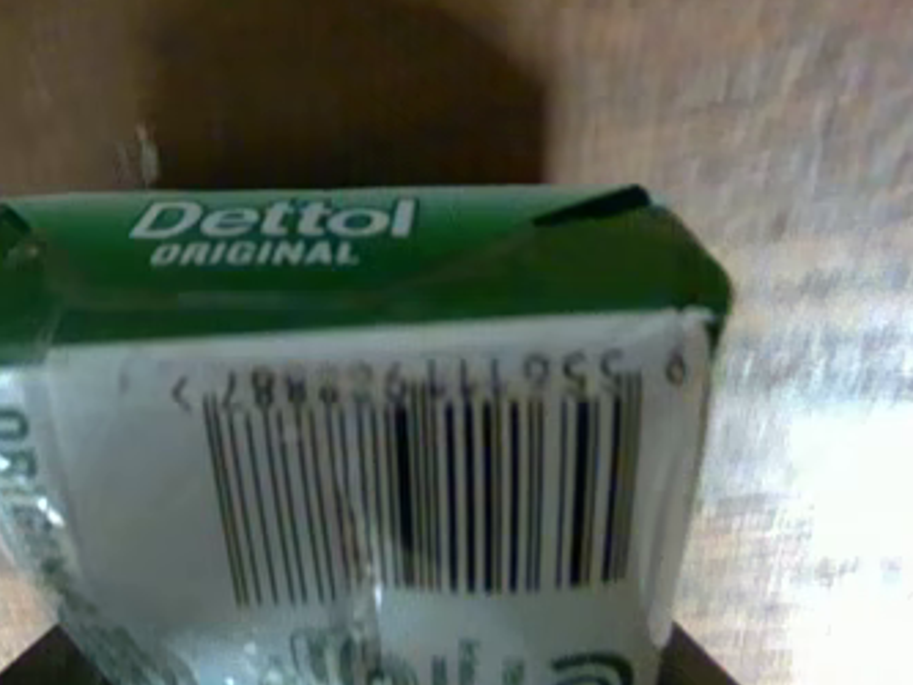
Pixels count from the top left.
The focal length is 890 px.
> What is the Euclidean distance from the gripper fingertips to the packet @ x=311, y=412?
5.0 cm
